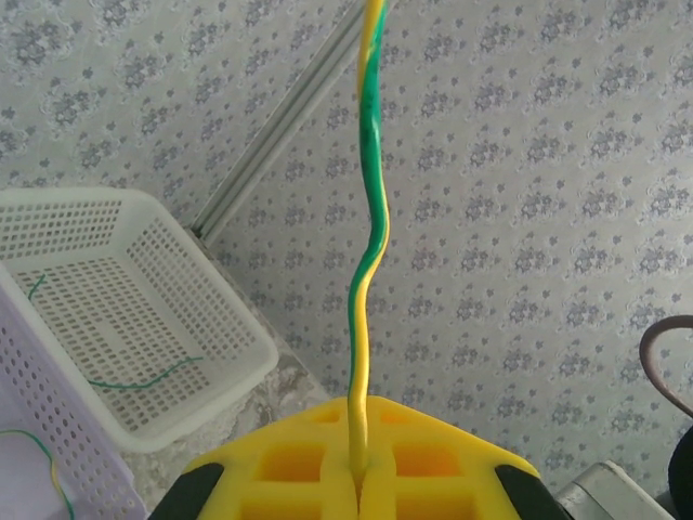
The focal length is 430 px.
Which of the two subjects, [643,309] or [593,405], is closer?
[643,309]

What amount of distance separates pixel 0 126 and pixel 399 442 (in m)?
0.544

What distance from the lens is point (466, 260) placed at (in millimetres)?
719

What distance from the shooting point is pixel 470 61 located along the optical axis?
2.171 feet

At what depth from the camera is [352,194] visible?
0.778 meters

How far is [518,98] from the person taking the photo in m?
0.646

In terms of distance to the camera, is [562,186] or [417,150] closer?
[562,186]

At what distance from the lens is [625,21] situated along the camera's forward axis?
578mm

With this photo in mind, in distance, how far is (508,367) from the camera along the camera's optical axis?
0.722 metres

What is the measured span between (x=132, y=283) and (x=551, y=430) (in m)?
0.724

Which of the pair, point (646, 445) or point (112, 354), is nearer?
point (112, 354)

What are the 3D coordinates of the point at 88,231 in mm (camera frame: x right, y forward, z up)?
(-381, 608, 42)

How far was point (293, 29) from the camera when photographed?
24.99 inches

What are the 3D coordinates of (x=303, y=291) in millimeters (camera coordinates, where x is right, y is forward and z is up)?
(-96, 853, -63)

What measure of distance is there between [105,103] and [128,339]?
306 mm

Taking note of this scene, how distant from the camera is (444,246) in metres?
0.730

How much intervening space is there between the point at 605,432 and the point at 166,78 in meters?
0.835

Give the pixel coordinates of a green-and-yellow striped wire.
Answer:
(364,271)
